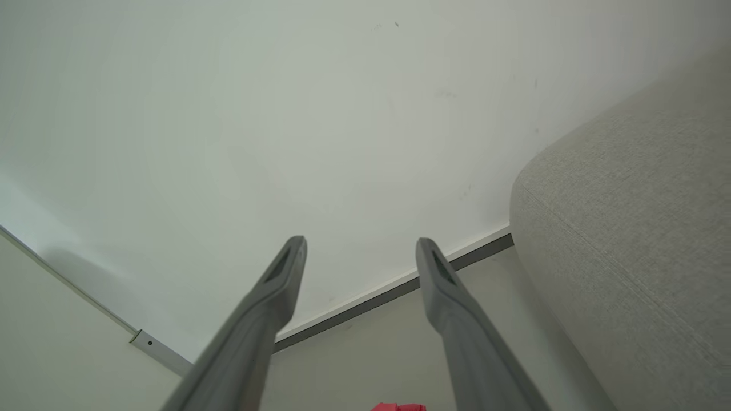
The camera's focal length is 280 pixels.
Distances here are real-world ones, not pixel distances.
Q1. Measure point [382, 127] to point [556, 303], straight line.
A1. 452 millimeters or so.

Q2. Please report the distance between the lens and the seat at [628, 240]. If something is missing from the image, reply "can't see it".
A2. It's roughly 230 millimeters from the lens.

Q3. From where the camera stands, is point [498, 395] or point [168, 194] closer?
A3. Point [498, 395], I think.

